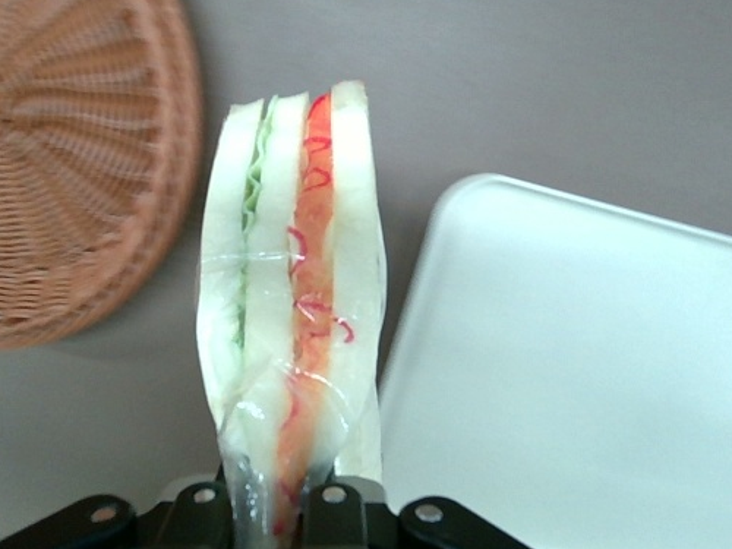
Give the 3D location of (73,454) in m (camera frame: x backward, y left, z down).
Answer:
(-0.414, 0.220, 0.136)

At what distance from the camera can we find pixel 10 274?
36.0 centimetres

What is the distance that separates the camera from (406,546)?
10.6 cm

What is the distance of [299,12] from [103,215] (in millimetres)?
174

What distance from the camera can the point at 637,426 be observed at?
40.3 cm

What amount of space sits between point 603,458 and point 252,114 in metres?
0.354

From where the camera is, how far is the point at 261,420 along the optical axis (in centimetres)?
13.3

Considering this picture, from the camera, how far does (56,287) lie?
344 mm

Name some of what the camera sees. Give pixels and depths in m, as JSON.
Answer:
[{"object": "tray", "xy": [589, 393], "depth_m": 0.395}, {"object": "basket", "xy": [18, 129], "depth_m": 0.333}, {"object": "wedge", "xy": [292, 305], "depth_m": 0.146}]

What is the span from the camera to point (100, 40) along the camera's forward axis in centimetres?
31.7

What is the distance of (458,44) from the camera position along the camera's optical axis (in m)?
0.334

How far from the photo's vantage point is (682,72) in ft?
1.112

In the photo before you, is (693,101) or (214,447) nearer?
(693,101)

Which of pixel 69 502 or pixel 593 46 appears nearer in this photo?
pixel 593 46

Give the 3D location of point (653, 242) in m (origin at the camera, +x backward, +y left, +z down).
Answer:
(-0.367, -0.180, -0.020)

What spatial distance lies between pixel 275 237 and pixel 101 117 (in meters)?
0.235

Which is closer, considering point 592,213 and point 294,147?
point 294,147

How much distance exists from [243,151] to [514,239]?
0.232 metres
